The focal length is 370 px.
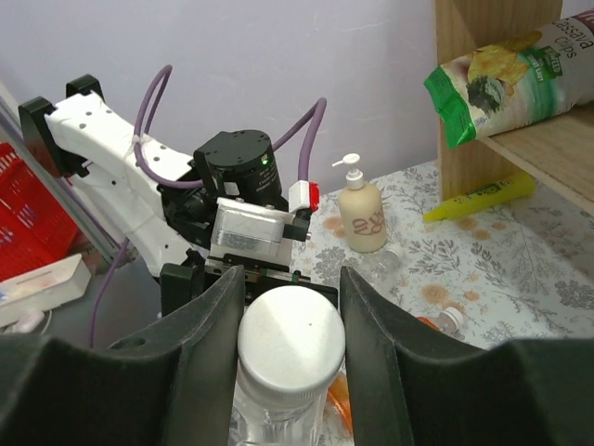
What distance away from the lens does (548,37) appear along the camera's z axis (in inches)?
18.52

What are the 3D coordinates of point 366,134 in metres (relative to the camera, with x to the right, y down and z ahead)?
(0.161, -0.217, 0.854)

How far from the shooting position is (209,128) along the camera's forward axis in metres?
0.79

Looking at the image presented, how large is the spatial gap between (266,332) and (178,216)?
275 millimetres

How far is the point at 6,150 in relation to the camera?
85.4 cm

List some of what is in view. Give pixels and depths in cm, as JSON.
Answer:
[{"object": "round white cap", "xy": [290, 339], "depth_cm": 12.0}]

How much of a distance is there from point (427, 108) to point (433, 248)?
367mm

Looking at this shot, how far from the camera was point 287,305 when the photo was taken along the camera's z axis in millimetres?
127

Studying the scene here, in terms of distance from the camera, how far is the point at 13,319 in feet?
2.68

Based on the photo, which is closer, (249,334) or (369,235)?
(249,334)

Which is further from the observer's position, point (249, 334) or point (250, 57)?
point (250, 57)

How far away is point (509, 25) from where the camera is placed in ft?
1.81

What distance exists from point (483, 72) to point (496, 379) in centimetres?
56.1

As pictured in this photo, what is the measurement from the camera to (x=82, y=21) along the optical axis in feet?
2.11

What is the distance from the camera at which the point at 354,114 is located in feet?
2.70

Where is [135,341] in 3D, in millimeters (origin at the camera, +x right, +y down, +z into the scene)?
(-33, 23, 73)

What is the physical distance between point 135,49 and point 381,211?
552 millimetres

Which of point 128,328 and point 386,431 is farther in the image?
point 128,328
